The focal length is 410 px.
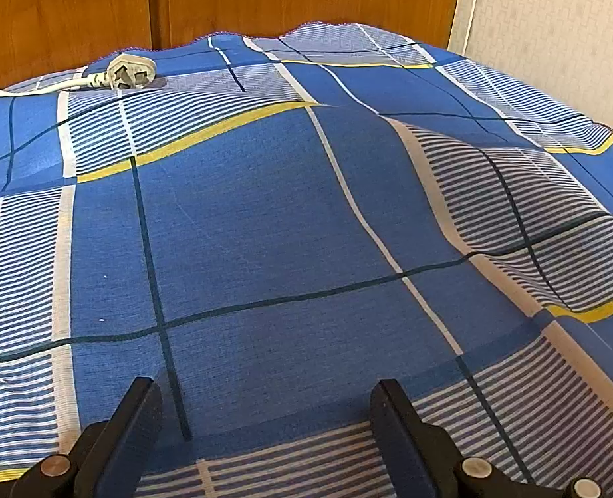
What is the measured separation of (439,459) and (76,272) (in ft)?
0.474

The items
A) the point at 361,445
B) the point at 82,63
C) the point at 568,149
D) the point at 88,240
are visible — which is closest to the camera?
the point at 361,445

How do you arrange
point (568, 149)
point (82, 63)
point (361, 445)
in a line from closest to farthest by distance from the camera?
point (361, 445) < point (568, 149) < point (82, 63)

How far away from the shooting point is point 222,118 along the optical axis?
20.6cm

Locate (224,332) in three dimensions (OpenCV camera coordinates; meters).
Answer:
(-0.028, 0.028, 0.135)

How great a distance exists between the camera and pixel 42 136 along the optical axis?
20.4 centimetres

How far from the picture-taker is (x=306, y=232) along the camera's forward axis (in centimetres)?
17.6

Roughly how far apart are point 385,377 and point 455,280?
0.060 m

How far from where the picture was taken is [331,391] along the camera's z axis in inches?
4.84

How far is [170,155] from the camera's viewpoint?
0.663ft

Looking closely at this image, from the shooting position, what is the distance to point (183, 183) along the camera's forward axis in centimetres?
19.2

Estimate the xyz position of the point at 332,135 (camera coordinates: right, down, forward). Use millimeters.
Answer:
(14, -58, 202)

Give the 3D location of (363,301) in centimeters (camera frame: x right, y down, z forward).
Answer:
(2.2, 2.0, 15.2)

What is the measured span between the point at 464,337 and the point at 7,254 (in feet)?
0.643

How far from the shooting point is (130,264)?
0.153 metres

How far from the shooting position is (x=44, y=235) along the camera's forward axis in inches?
6.27

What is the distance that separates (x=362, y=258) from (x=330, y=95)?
176 mm

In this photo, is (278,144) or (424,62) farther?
(424,62)

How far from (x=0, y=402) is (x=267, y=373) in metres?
0.092

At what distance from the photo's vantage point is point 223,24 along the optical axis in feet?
1.277

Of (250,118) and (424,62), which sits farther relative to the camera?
(424,62)

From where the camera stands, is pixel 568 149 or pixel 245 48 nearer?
pixel 568 149

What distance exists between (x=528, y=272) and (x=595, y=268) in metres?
0.043
